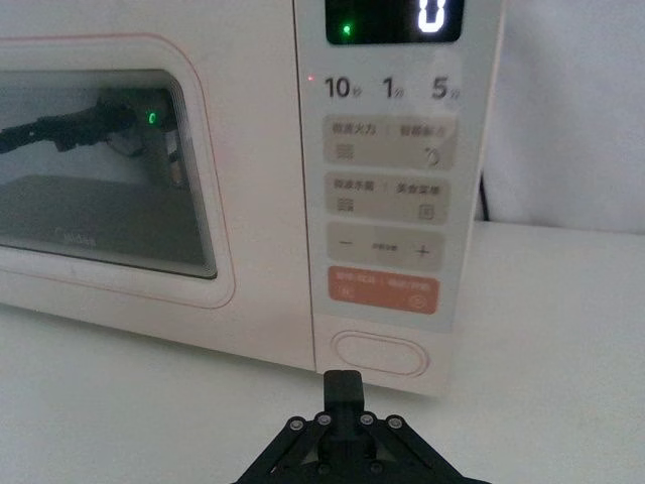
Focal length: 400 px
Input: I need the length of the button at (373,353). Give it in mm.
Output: 59 mm
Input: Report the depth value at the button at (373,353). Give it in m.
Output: 0.235 m
